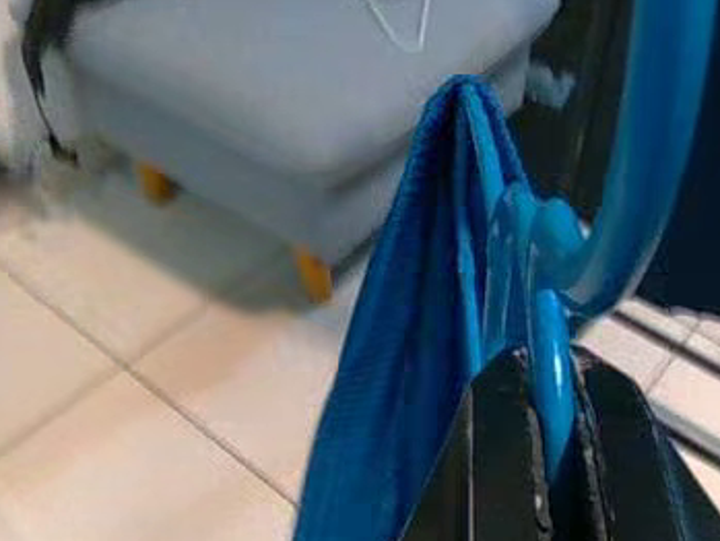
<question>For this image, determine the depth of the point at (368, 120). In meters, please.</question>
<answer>0.891 m.</answer>
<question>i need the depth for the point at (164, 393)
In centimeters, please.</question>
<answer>105.1 cm.</answer>
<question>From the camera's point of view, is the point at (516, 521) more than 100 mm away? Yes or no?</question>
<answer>No.</answer>
